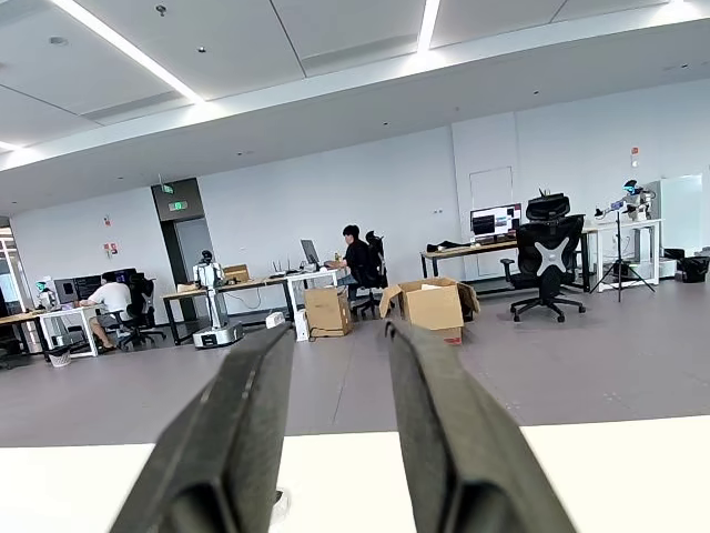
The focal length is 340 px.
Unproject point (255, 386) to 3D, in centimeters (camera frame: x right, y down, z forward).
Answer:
(-1.9, 1.9, 6.8)

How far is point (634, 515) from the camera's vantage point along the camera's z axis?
0.935 ft

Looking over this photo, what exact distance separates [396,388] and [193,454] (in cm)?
4.8

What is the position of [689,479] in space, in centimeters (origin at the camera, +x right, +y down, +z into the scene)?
(31.4, 17.3, 30.3)

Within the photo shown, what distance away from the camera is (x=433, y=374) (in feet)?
0.225

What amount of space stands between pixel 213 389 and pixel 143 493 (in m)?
0.019

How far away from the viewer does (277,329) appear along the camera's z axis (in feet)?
0.297

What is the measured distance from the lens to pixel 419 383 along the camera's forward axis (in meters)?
0.069

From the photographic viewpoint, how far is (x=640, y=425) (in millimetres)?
384

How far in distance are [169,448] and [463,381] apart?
56 mm

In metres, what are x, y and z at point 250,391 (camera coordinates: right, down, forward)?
(-0.020, 0.019, 0.066)

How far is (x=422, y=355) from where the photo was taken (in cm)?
7.5

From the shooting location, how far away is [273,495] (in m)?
0.075

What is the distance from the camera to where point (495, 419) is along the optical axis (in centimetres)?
6.3

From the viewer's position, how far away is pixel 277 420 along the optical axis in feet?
0.253
